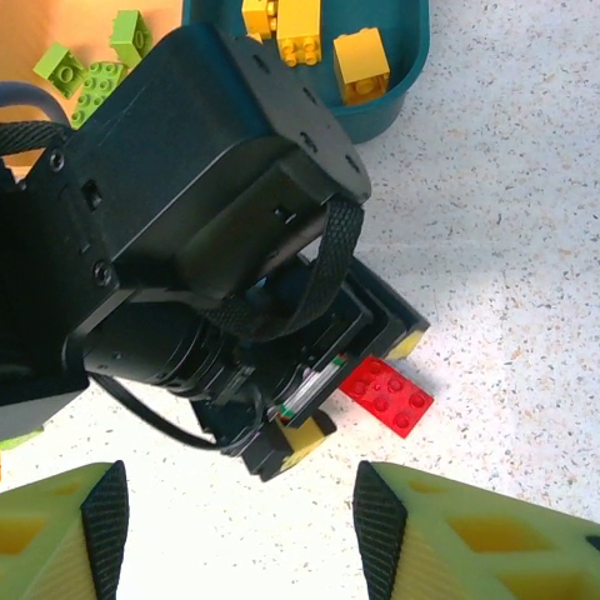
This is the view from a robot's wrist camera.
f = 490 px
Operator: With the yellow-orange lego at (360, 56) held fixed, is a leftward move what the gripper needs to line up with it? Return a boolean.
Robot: false
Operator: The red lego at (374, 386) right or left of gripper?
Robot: right
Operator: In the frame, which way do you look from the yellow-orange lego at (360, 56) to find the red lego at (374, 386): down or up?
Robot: down
